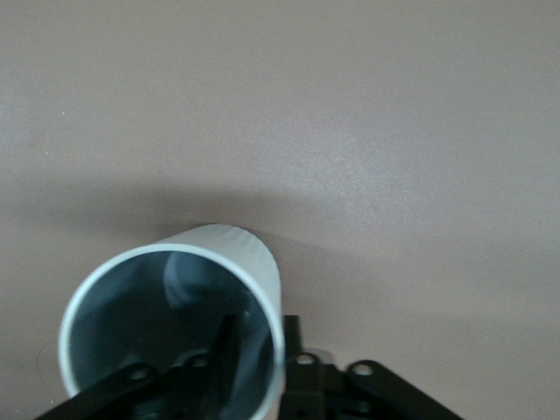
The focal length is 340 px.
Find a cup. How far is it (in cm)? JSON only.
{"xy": [152, 306], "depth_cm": 18.8}
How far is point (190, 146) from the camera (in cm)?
20.4
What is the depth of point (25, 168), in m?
0.204
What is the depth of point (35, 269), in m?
0.209
